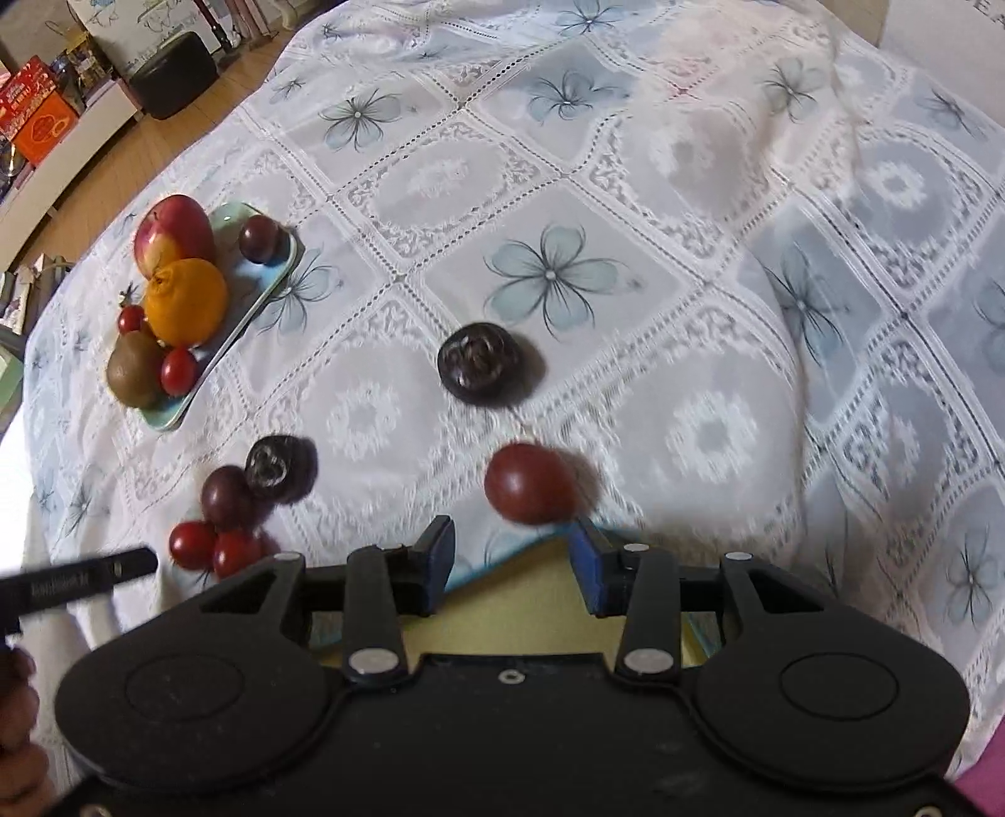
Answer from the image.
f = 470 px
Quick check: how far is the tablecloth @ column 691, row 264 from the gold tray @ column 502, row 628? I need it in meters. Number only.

0.221

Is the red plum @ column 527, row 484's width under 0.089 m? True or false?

true

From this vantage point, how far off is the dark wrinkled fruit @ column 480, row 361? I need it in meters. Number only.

0.224

